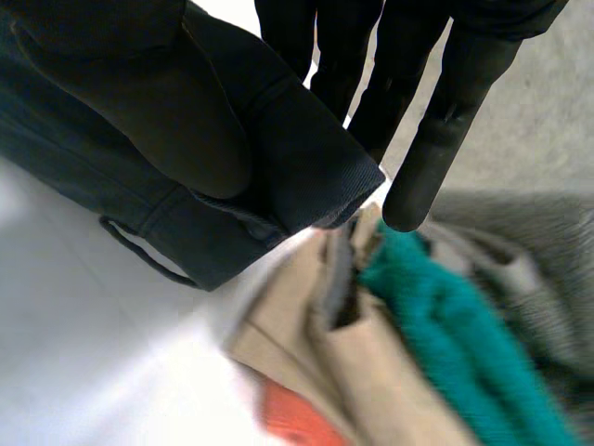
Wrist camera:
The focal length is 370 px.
Prompt: Under 110 mm from the camera, the spot at (473, 264)? Answer yes or no.
Response: no

Prompt: If you measured from the camera, would the spot at (570, 15) or the spot at (417, 322) be closer?
Response: the spot at (417, 322)

Prompt: The spot at (329, 418) or the spot at (547, 63), farther from camera?
Response: the spot at (547, 63)

Prompt: How far off is the spot at (501, 147) from whoever took this picture?
Response: approximately 572 mm

Prompt: Guess how far the spot at (541, 150) is from the lens.
Response: approximately 553 mm

